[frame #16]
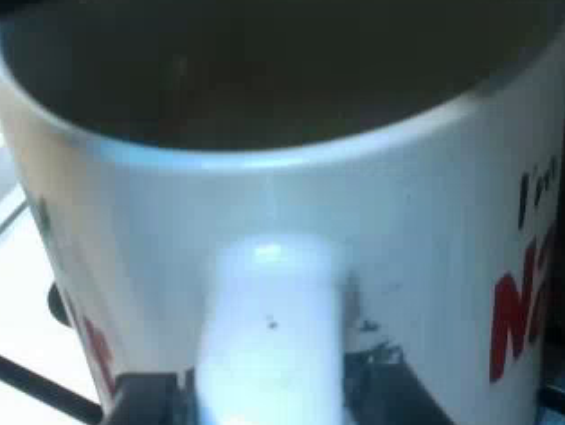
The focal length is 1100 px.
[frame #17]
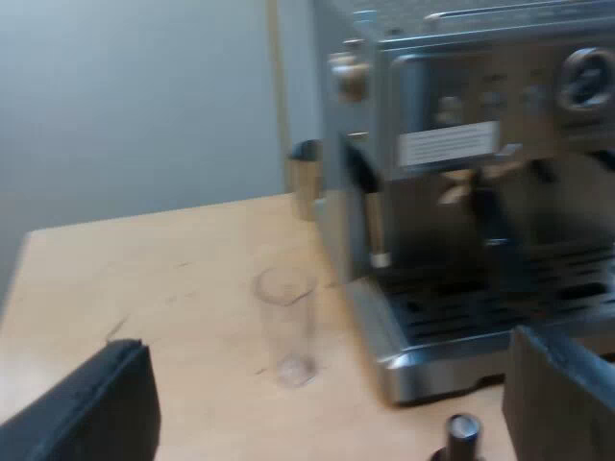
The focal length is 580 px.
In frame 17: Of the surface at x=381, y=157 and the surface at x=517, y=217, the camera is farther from the surface at x=517, y=217.
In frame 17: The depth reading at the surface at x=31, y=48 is 40.8 inches.
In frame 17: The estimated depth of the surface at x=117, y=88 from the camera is 43.7 inches.
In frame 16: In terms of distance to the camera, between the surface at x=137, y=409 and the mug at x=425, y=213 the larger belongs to the mug at x=425, y=213.
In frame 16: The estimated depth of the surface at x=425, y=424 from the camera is 3.7 inches.
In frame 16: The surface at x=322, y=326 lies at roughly 4.7 inches from the camera.
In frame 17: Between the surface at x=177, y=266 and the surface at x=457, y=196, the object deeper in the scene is the surface at x=177, y=266.
